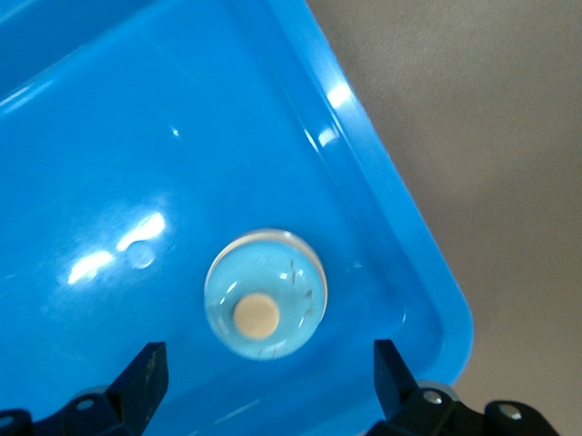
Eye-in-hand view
the surface at (287, 213) z-depth: 0.192 m
range to the surface at (449, 408): 0.099 m
depth of the surface at (138, 309): 0.201 m
